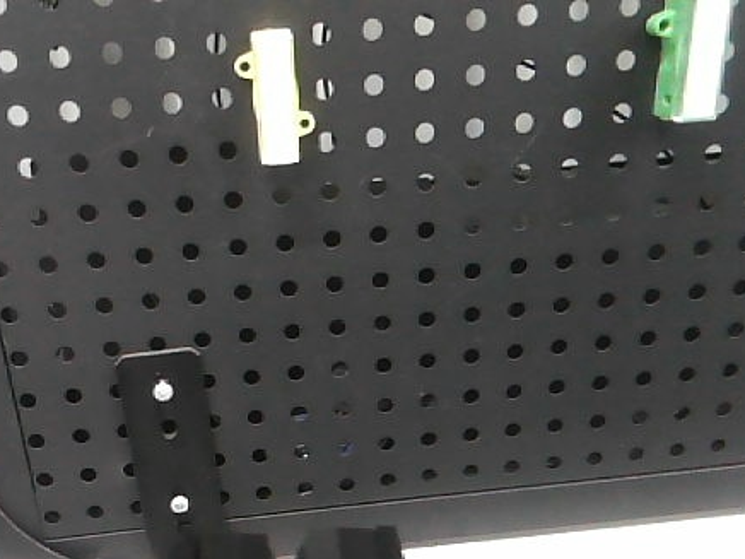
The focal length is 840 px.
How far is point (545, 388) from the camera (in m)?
0.310
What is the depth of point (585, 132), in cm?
27.7
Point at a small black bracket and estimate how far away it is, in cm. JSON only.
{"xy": [170, 419], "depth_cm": 30.8}
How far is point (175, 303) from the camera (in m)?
0.290
